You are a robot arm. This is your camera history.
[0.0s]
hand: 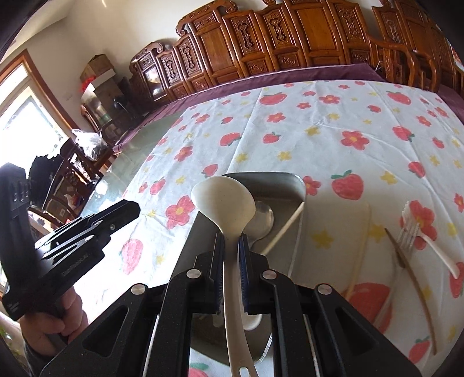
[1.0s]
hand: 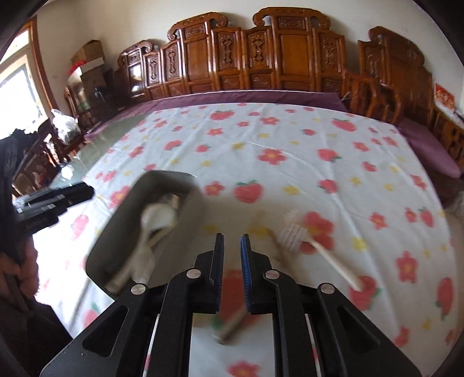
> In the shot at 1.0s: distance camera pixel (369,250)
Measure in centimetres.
19.2 cm
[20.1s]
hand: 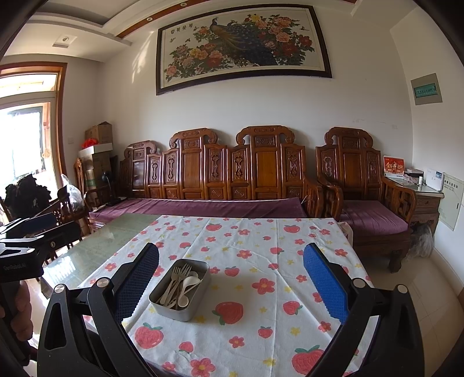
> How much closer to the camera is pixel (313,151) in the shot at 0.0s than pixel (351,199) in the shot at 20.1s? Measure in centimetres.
108.0 cm
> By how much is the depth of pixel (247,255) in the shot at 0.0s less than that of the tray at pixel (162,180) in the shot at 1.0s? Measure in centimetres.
20.8 cm
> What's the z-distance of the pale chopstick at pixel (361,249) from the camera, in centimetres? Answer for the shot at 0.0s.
15.8 cm
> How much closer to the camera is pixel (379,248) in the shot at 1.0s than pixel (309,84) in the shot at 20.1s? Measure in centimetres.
110.5 cm
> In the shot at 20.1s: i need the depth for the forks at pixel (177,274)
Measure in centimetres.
51.9 cm
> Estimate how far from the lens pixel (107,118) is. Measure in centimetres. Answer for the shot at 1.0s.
131.6 cm
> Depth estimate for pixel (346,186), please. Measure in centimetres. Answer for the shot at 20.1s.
135.4 cm
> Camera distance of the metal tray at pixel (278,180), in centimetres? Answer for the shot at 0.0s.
21.1 cm
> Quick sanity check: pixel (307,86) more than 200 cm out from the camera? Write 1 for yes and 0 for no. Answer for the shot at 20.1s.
0
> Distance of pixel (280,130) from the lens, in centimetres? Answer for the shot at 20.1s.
145.4 cm
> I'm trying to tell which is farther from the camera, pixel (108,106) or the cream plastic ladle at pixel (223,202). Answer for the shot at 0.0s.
pixel (108,106)
